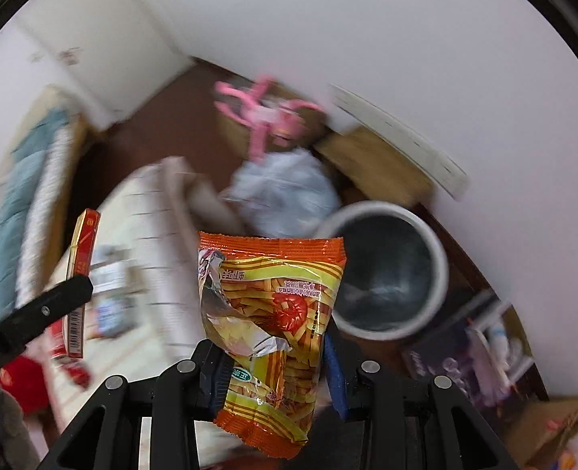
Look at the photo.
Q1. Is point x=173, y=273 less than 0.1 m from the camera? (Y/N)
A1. N.

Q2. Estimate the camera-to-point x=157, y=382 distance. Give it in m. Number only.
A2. 0.060

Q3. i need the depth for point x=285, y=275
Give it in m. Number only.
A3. 0.100

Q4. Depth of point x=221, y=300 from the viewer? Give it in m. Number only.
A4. 0.089

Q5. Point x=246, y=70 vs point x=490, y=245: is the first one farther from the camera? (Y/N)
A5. Y.

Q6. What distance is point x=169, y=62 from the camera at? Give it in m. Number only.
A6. 1.693

